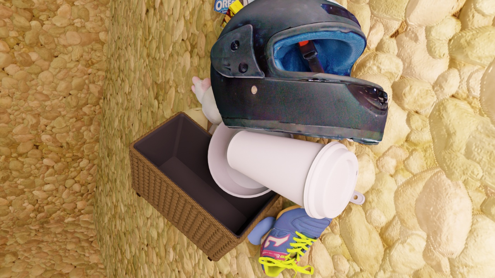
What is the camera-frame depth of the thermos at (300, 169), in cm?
63.8
